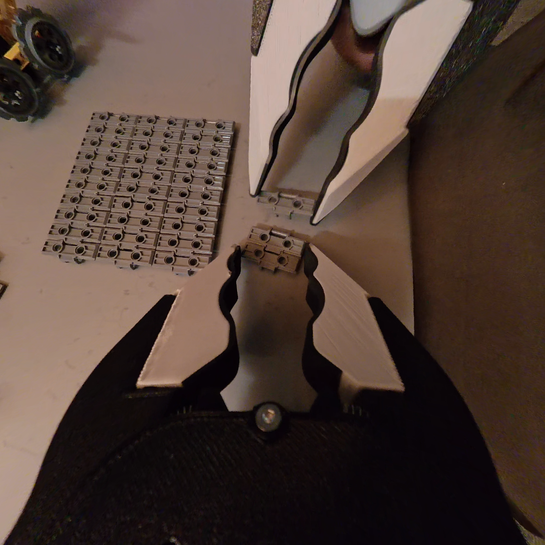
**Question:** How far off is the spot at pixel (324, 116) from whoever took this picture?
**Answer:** Roughly 18.3 cm.

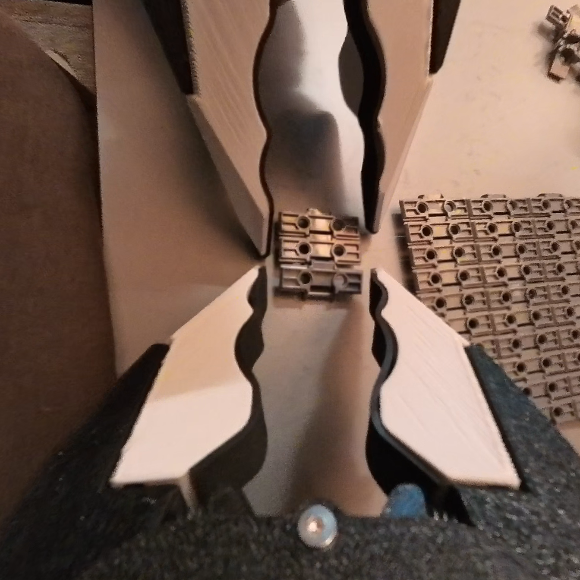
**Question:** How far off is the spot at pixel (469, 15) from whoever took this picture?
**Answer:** Roughly 20.9 cm.

